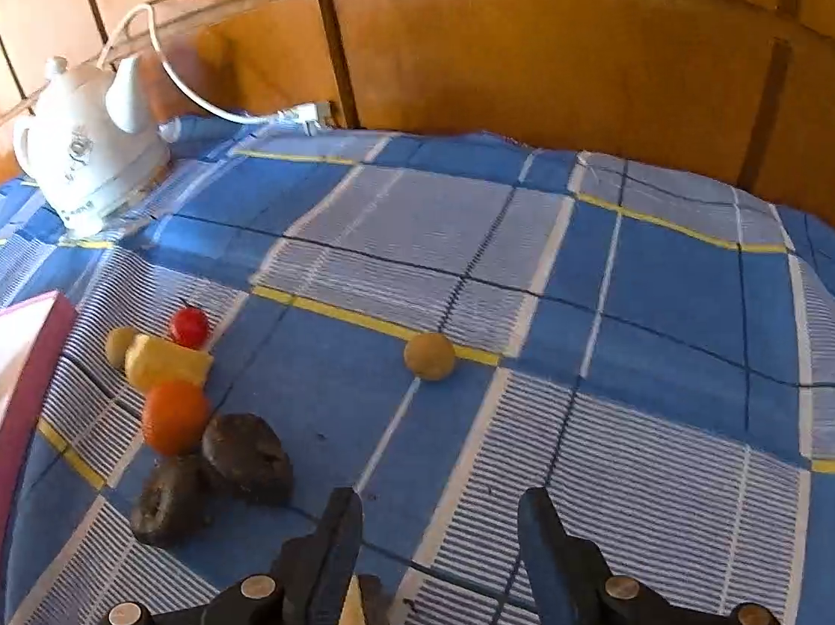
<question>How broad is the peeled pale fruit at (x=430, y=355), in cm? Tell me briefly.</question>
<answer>I'd say 2.5 cm.</answer>
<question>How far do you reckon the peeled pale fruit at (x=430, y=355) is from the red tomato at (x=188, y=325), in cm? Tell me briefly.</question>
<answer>roughly 14.7 cm</answer>
